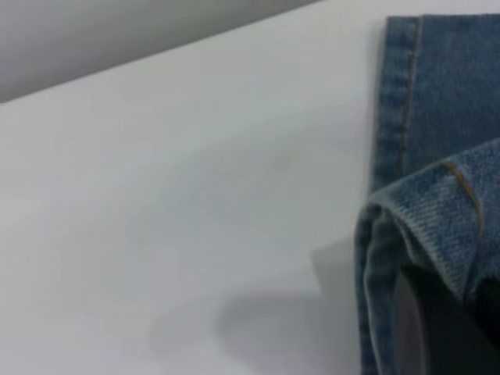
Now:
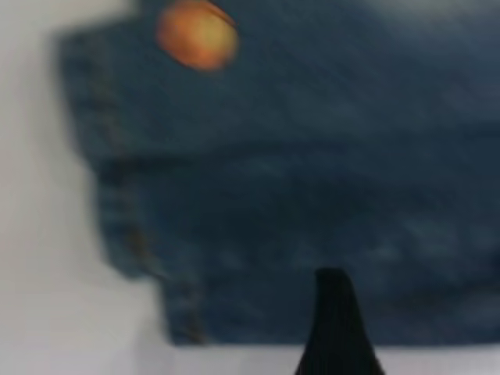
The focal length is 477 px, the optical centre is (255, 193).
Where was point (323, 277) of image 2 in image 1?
on the gripper
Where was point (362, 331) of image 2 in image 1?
on the gripper
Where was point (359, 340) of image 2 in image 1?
on the gripper
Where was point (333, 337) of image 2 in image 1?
on the gripper
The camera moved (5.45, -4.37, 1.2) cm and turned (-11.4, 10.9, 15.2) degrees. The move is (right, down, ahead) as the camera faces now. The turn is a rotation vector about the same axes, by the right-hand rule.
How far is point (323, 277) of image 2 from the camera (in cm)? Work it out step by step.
Match in image 1: it moves with the camera, so can't triangulate
Estimated depth ~ 12.1 cm
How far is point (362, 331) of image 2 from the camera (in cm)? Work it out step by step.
Match in image 1: it moves with the camera, so can't triangulate
Estimated depth ~ 9.5 cm
